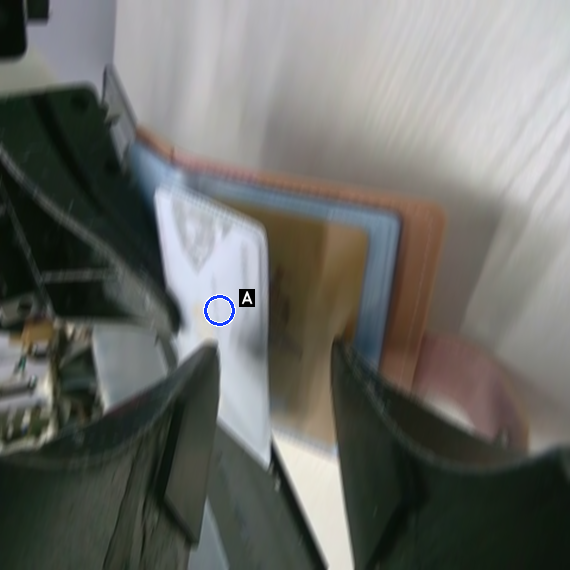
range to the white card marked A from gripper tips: 2.3 cm
